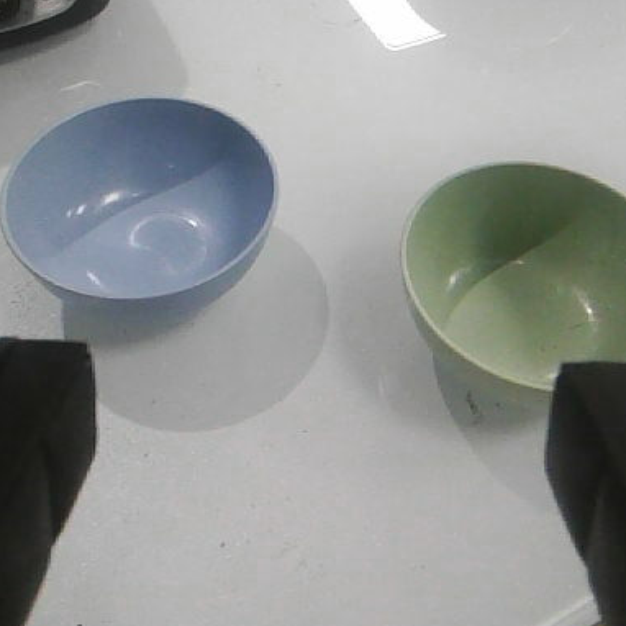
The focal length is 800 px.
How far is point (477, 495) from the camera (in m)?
0.37
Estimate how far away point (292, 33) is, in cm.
57.9
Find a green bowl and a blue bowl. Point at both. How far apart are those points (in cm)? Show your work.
Green bowl: at (535, 269), depth ≈ 43.5 cm
Blue bowl: at (145, 199), depth ≈ 45.8 cm
Difference across the image ≈ 22.0 cm
Depth difference = 45.8 - 43.5 = 2.3 cm
Distance = sqrt(difference across the image^2 + depth difference^2) = sqrt(22.0^2 + 2.3^2) = 22.1 cm
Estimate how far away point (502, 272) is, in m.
0.43
